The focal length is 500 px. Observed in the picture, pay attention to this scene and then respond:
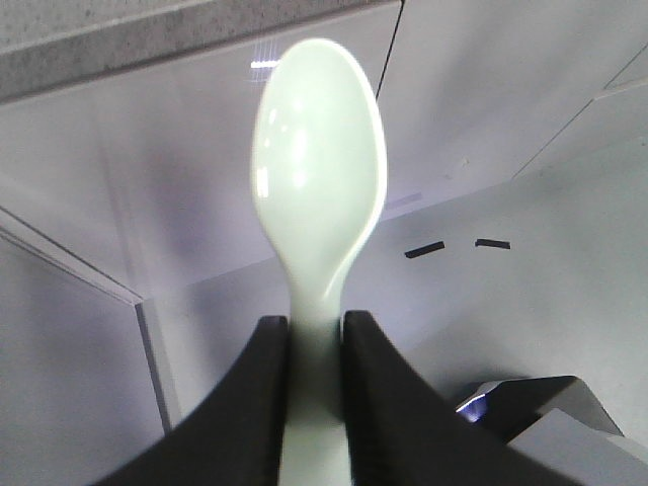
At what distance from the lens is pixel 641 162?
1295 mm

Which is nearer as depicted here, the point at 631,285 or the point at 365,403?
the point at 365,403

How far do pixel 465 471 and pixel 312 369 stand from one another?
0.177 ft

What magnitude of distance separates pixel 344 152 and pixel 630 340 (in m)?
1.336

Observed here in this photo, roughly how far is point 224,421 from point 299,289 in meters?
0.047

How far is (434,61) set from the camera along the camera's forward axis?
21.79 inches

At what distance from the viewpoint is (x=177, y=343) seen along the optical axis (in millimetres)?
1140

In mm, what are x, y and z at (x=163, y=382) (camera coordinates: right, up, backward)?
(-331, -363, -1136)

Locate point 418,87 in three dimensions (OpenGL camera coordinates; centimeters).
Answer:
(13.0, 16.1, -60.0)

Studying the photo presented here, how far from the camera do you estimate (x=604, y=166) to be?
1283 millimetres

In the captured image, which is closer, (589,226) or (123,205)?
(123,205)

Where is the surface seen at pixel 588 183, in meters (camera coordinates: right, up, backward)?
(0.699, 0.096, -1.263)

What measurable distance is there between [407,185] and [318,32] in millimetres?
573

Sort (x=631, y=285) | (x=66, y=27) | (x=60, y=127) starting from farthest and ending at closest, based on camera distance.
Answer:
(x=631, y=285) → (x=60, y=127) → (x=66, y=27)

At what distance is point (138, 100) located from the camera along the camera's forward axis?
1.380 ft

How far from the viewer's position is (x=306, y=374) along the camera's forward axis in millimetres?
111

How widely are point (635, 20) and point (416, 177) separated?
40.9 centimetres

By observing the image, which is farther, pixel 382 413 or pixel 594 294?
pixel 594 294

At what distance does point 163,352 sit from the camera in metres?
1.131

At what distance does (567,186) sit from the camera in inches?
49.34

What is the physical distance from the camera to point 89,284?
0.790 meters

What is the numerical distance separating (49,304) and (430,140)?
0.593 metres

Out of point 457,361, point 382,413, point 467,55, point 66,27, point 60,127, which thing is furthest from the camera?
point 457,361
